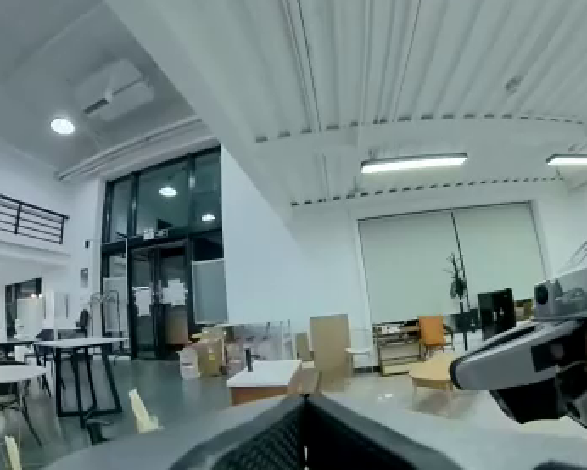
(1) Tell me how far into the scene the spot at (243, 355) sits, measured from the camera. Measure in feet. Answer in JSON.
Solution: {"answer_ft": 12.2}
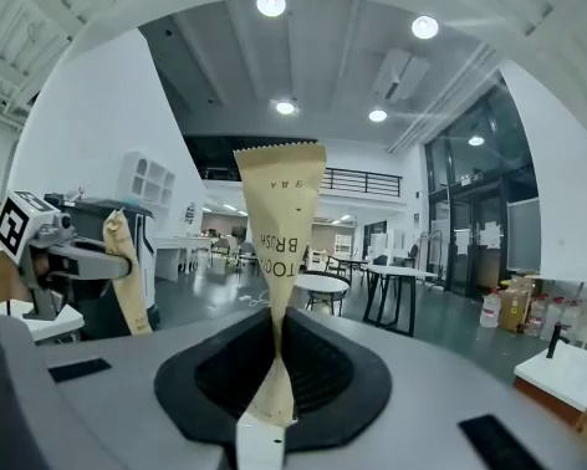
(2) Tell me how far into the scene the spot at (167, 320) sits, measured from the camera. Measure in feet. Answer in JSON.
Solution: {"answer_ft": 5.3}
